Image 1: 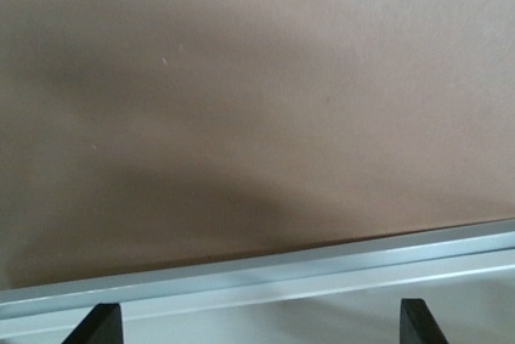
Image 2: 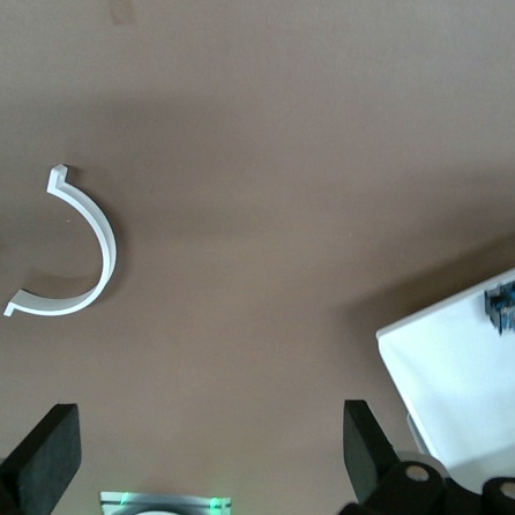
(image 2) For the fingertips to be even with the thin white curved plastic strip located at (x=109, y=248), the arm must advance 32 cm.
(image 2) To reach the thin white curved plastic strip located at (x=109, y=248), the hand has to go left.
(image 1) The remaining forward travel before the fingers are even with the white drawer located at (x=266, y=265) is 4 cm.
